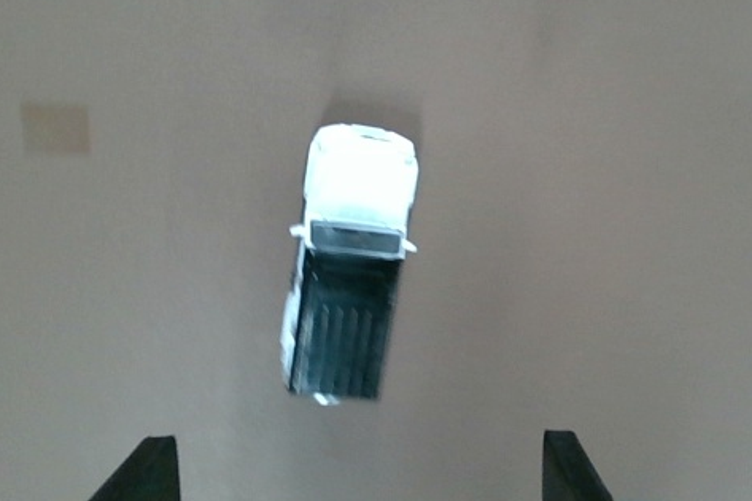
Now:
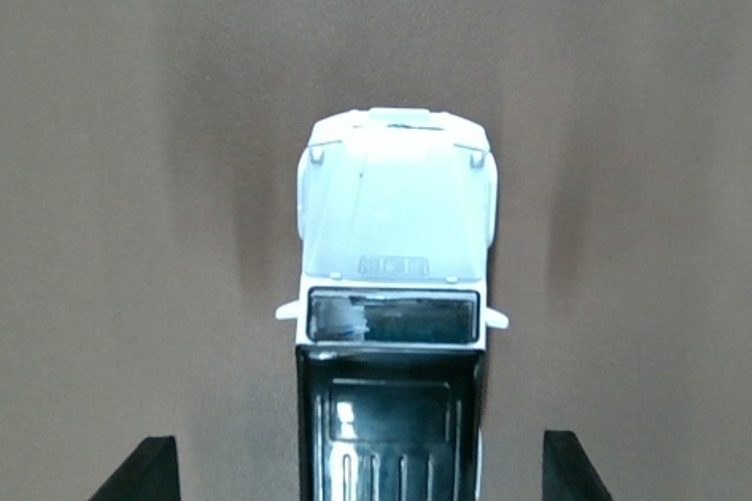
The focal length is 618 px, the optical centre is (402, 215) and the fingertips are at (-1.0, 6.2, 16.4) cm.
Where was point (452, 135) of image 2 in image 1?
[395, 145]
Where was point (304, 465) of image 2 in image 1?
[300, 310]
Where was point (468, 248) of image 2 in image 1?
[398, 207]
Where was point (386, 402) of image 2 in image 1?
[348, 280]
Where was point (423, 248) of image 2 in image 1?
[374, 205]
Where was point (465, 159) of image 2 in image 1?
[402, 159]
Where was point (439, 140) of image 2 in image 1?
[389, 147]
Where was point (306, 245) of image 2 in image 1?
[314, 196]
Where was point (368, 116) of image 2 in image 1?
[350, 129]
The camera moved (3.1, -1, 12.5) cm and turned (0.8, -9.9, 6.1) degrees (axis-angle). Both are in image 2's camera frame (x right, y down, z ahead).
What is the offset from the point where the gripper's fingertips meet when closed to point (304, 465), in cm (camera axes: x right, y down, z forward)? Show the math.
Same point in image 1: (300, 310)
Lens distortion: small
With the camera's turn undone = (300, 310) rotated by (-0.8, 9.9, -6.1) degrees = (418, 322)
Parallax in y = 322 - 465 = -143 px
Pixels from centre = 322 - 215 = 107 px
Depth = (focal length × move down - pixels from centre × move ahead) / parallax = (618 × (-1) - 107 × 12.5) / (-143) = (-618 - 1337.5) / (-143) = -1955.5 / (-143) = 13.7 cm
Right of the camera = (x - centre x) × depth / focal length = (304 - 402) × 13.7 / 618 = -2.2 cm
Down from the camera = (y - centre y) × depth / focal length = (465 - 215) × 13.7 / 618 = 5.5 cm
Offset = (right, down, depth) - fingertips = (-2.2, 5.5, 13.7) - (-1.0, 6.2, 16.4) = (-1.2, -0.7, -2.7) cm
Is that point where the fingertips would close? maybe
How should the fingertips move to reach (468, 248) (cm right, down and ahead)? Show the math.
Same point in image 1: (398, 207)
Lens distortion: small
With the camera's turn undone = (398, 207) rotated by (-0.8, 9.9, -6.1) degrees = (505, 210)
Parallax in y = 210 - 248 = -38 px
Pixels from centre = 210 - 215 = -5 px
Depth = (focal length × move down - pixels from centre × move ahead) / parallax = (618 × (-1) - (-5) × 12.5) / (-38) = (-618 - (-62.5)) / (-38) = -555.5 / (-38) = 14.6 cm
Right of the camera = (x - centre x) × depth / focal length = (468 - 402) × 14.6 / 618 = 1.6 cm
Down from the camera = (y - centre y) × depth / focal length = (248 - 215) × 14.6 / 618 = 0.8 cm
Offset = (right, down, depth) - fingertips = (1.6, 0.8, 14.6) - (-1.0, 6.2, 16.4) = (2.6, -5.4, -1.8) cm
Is that point where the fingertips would close? no
